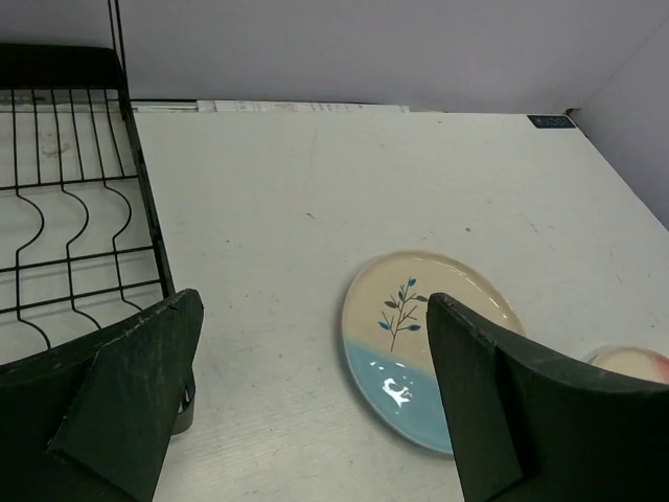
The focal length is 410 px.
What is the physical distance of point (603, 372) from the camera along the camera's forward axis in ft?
0.251

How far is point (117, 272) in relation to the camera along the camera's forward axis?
35.3 centimetres

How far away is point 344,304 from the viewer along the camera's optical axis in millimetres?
393

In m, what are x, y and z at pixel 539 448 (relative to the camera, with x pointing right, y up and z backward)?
(0.036, -0.033, -0.069)

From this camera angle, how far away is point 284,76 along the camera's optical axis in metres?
0.544

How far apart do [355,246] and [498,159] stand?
0.318 metres

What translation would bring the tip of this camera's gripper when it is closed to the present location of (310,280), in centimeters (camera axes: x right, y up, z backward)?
(-1.0, -0.9, -26.2)

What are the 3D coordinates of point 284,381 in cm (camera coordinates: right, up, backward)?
(-3.6, -10.8, -34.9)

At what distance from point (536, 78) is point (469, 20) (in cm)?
21.7

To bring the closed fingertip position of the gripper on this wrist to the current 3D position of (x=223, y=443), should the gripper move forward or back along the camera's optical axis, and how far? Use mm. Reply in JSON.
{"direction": "forward", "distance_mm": 161}

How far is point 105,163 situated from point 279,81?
252mm

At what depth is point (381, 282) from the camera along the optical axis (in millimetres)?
424

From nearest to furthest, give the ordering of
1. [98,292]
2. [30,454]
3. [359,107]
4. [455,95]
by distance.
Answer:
[30,454] < [98,292] < [359,107] < [455,95]

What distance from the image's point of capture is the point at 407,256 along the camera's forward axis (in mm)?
452

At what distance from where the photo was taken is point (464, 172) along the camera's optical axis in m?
0.583

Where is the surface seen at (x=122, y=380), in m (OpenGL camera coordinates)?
(-0.048, -0.029, -0.095)

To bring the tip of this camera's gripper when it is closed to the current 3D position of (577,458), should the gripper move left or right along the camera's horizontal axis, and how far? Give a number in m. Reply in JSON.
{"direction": "right", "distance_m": 0.043}

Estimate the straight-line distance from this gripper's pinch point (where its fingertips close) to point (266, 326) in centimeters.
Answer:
23.2

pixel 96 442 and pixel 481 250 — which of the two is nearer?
pixel 96 442

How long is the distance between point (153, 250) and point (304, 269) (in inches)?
5.68

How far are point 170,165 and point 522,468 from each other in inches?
17.26

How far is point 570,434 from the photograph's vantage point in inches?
2.38

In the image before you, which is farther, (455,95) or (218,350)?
(455,95)

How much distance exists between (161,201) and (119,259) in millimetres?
79

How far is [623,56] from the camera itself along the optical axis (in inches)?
28.15

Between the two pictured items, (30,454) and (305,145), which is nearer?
(30,454)

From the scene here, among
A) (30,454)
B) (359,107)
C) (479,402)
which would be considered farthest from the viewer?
(359,107)
